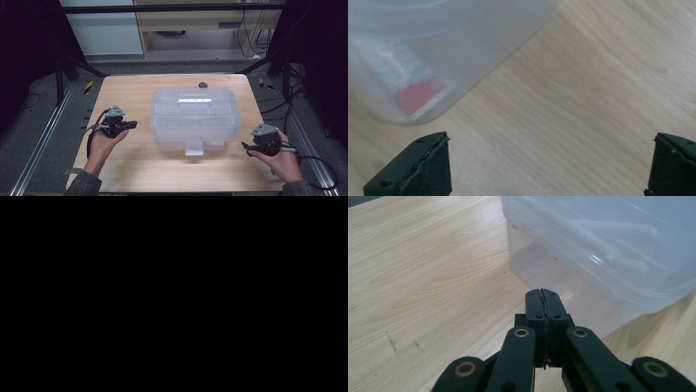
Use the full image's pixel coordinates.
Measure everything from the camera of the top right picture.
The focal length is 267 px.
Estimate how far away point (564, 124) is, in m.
0.196
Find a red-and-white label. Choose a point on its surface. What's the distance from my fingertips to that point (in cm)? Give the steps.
Where the fingertips would meet: pixel (547, 145), depth: about 11.2 cm
Red-and-white label: pixel (414, 87), depth: about 16.1 cm
Ahead = object depth - fingertip depth = 16.1 - 11.2 = 4.9 cm
Right of the fingertips: about -7.7 cm
Down from the fingertips: about -3.2 cm
Total distance = sqrt(ahead^2 + right^2 + down^2) = sqrt(4.9^2 + (-7.7)^2 + (-3.2)^2) = 9.7 cm
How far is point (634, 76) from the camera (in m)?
0.237
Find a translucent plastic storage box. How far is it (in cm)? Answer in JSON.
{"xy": [451, 32], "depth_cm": 19.5}
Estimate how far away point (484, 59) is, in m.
0.195
